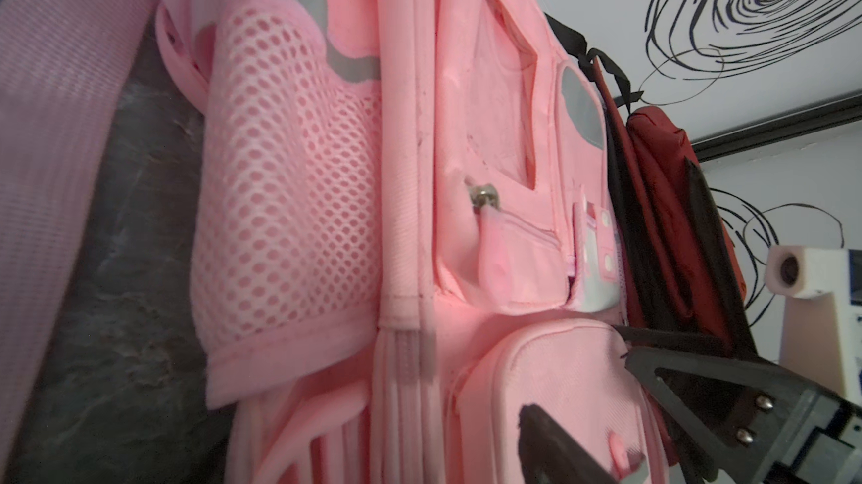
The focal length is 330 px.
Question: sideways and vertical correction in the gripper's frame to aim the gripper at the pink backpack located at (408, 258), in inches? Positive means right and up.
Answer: [0.1, 1.7]

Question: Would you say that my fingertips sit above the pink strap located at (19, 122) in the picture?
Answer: no

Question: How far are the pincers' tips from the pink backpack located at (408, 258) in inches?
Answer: 1.8

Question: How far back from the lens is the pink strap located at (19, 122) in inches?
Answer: 2.9

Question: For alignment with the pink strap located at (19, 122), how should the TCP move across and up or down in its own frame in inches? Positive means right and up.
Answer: [-3.2, 3.0]

